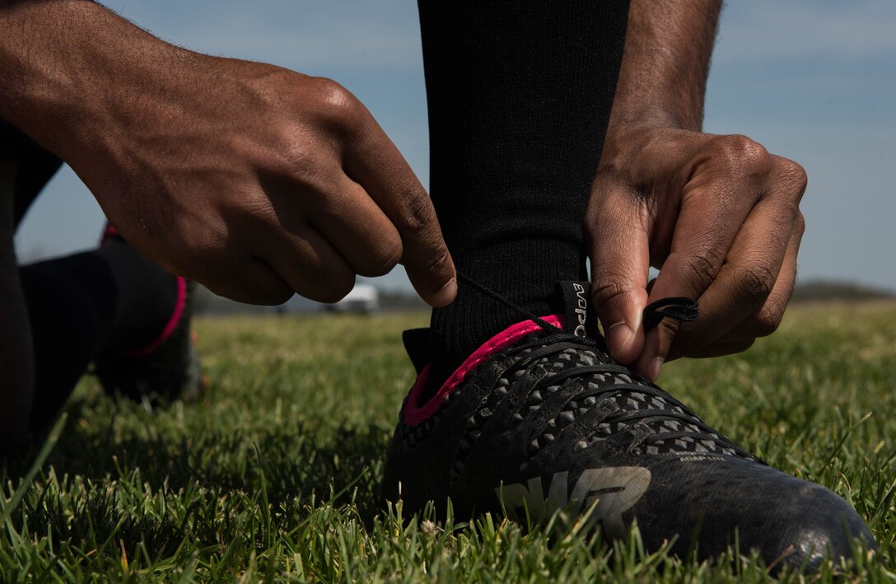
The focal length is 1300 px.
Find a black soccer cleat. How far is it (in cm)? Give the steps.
Pixel: (599, 451)
Endpoints: (409, 394), (872, 537)
Apparent size = sqrt((872 - 409)**2 + (537 - 394)**2) = 485 px
Physical size ~ 25.0 cm
Depth = focal length * physical size / apparent size = 1300 * 25.0 / 485 = 67.0 cm
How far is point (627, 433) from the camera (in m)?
0.659
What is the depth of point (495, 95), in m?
0.745
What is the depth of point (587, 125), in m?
0.757
